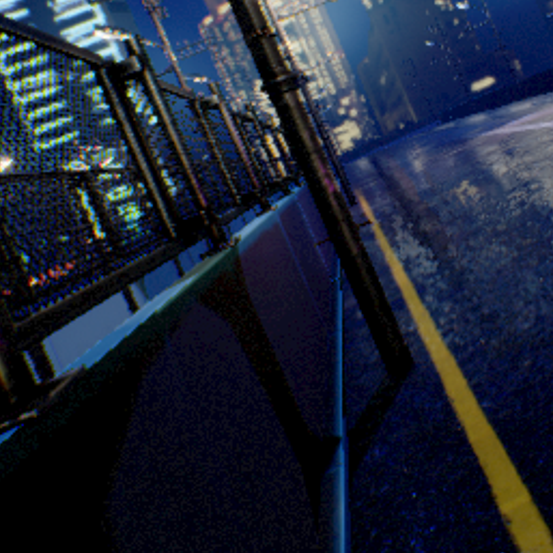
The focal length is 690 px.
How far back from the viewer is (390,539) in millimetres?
3197

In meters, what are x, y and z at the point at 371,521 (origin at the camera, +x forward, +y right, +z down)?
(3.42, 0.47, 1.08)

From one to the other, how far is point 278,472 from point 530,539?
106 centimetres

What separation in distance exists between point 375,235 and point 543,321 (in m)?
7.82

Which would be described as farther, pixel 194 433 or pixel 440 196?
pixel 440 196

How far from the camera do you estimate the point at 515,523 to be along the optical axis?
2806 mm

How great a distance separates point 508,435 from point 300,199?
22.1ft

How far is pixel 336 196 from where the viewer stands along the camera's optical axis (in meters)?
4.92

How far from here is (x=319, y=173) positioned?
4877 mm

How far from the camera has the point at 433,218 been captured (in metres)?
11.2

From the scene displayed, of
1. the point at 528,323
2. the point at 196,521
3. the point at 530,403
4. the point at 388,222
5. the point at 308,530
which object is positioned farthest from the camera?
the point at 388,222

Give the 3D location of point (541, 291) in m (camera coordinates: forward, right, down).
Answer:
(5.17, 2.05, 0.13)

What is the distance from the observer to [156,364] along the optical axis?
2301 millimetres

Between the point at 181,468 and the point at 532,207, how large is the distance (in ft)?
23.4

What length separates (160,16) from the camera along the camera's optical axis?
21766mm

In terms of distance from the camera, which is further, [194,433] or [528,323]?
[528,323]

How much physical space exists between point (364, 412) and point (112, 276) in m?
2.32

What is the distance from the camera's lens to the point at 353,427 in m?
4.56

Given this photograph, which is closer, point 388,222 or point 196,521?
point 196,521

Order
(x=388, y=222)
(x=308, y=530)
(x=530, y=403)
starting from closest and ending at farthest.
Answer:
(x=308, y=530), (x=530, y=403), (x=388, y=222)

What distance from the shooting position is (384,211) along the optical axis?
15371 mm

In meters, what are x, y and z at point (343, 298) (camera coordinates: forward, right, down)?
(8.41, 0.84, 0.22)

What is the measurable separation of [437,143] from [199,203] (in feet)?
113
